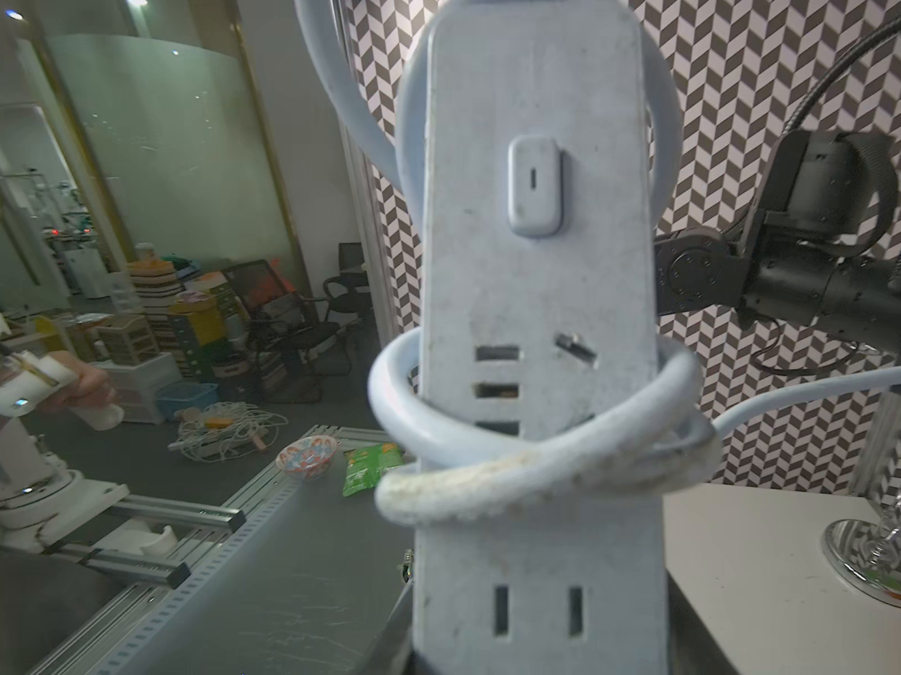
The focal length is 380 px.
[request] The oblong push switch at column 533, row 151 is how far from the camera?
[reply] 0.071 m
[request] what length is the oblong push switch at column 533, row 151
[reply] 0.019 m
